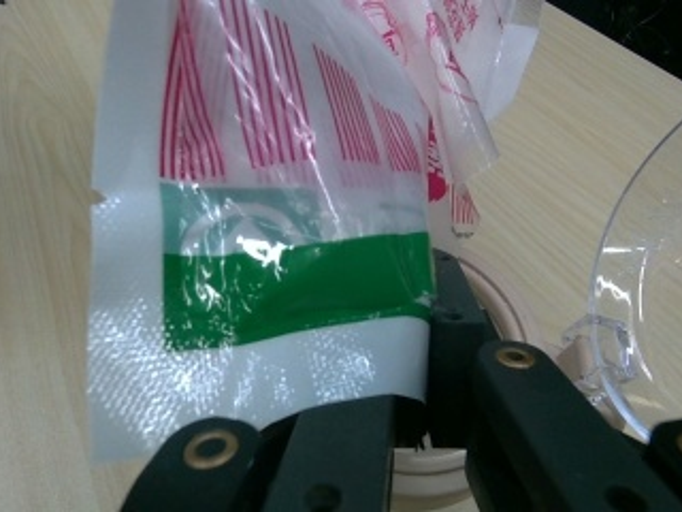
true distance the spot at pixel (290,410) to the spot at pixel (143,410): 2.4 cm.
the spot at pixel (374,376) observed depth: 7.4 cm.
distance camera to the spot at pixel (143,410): 7.5 cm.
